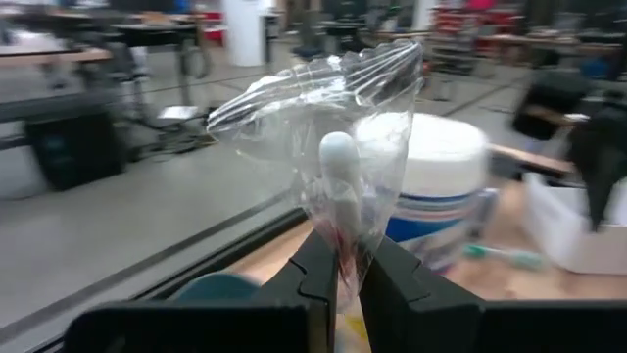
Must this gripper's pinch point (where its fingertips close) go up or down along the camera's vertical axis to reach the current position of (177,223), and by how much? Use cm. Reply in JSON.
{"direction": "down", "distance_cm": 24.3}

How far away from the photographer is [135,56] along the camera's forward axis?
2568mm

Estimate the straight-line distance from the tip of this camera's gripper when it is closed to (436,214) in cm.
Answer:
13.3

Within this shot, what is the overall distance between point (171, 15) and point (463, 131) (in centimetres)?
306.7

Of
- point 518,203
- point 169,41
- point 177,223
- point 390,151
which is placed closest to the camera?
point 390,151

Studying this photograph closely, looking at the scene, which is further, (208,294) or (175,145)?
(175,145)

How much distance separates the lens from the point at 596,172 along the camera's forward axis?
0.235m

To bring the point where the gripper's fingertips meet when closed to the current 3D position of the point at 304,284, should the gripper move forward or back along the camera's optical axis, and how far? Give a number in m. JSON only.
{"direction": "back", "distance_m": 0.046}

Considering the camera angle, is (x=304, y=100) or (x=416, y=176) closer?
(x=304, y=100)

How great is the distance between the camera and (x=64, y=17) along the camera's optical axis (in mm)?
2138

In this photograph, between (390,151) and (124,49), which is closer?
(390,151)

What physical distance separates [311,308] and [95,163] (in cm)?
265.2

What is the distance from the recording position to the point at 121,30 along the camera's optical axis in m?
2.392

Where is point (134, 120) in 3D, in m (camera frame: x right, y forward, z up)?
(-1.527, 2.650, 0.499)

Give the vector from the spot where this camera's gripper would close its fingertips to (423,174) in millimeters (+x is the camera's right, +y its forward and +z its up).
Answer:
(61, 99, 23)

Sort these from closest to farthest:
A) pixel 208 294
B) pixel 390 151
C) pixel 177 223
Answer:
1. pixel 390 151
2. pixel 208 294
3. pixel 177 223

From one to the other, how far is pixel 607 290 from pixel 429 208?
14.35 inches

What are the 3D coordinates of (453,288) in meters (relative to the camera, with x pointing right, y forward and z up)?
(0.027, 0.062, -0.022)

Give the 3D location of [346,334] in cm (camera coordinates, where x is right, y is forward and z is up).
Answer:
(3.2, 33.7, -16.6)

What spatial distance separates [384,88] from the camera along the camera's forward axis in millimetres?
91

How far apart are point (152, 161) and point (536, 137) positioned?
111.51 inches

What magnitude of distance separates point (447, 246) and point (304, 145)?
0.627 feet

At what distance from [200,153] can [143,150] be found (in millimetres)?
445

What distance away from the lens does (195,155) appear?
9.065 feet

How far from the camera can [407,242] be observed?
23.3cm

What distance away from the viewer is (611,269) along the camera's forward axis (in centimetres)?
41.3

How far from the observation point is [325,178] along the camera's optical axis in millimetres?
85
